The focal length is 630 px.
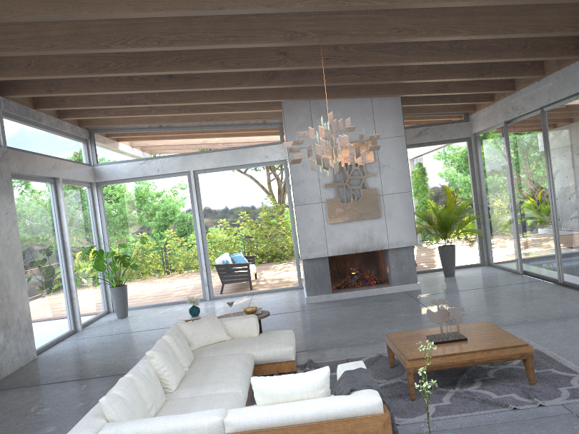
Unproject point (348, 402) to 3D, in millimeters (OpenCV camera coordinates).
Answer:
(349, 1100, 3712)

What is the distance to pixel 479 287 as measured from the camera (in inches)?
409

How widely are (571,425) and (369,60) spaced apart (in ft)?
16.8

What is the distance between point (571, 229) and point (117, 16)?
693 cm

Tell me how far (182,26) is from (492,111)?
22.5 feet

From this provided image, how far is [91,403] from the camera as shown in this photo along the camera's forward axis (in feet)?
20.7

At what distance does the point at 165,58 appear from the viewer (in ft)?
26.0

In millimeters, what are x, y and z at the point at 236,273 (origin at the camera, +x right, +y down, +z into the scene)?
(-1082, 1175, 13091)

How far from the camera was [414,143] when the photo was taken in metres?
13.0

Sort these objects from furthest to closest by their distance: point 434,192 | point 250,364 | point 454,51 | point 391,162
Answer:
point 434,192 → point 391,162 → point 454,51 → point 250,364

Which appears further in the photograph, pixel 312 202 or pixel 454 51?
pixel 312 202

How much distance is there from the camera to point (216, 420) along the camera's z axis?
12.2 ft

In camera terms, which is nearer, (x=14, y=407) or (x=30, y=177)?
(x=14, y=407)

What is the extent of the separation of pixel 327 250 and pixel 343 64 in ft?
12.8

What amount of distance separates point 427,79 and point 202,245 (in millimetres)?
6004

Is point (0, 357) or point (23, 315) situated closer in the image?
point (0, 357)

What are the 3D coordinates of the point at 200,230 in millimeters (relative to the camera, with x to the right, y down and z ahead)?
(-1819, 273, 13019)

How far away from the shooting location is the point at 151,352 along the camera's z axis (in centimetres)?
516

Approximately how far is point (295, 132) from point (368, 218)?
6.34 feet

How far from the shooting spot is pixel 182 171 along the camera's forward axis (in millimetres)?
12998

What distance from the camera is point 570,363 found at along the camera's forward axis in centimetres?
555

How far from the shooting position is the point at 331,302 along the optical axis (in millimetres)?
10776

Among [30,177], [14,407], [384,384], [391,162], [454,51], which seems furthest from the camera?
[391,162]
